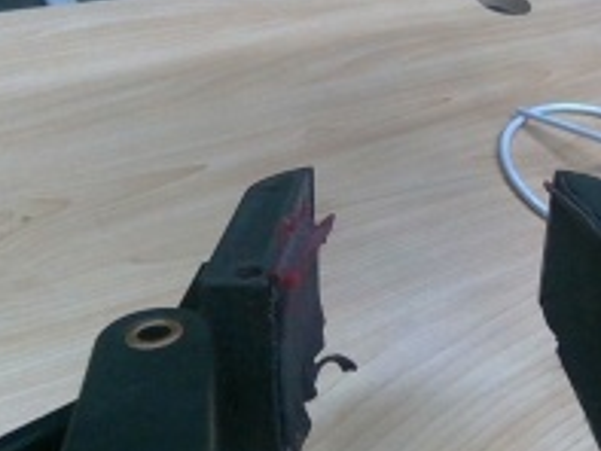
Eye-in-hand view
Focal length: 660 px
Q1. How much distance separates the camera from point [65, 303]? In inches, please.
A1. Roughly 11.8 in.

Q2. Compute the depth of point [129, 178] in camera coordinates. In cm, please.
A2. Roughly 35.7 cm.

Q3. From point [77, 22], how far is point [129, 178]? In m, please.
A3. Roughly 0.162 m.

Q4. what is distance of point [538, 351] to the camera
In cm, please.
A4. Roughly 29.9 cm.

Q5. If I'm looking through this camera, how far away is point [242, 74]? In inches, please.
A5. Roughly 17.1 in.

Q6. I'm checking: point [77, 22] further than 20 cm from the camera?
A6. Yep.

